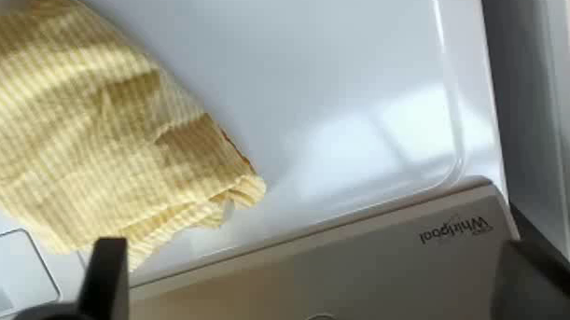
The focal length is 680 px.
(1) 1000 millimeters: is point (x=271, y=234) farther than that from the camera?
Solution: no
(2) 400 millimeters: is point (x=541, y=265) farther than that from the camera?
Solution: no
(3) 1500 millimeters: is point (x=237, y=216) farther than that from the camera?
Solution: no
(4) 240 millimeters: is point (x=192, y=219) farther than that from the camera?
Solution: yes
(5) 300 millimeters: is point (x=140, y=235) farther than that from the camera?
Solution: yes
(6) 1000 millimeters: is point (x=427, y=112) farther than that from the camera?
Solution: no
